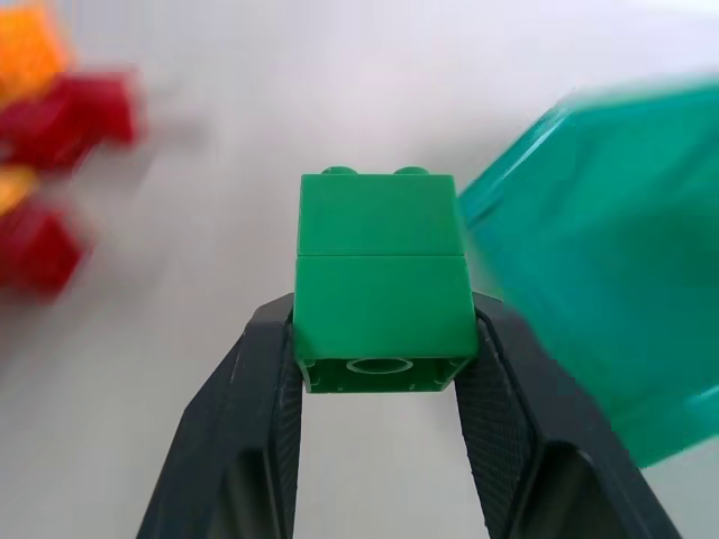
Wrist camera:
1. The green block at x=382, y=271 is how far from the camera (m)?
0.084 metres
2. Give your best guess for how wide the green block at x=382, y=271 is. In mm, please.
32 millimetres
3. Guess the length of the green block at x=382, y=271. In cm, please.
4.7 centimetres
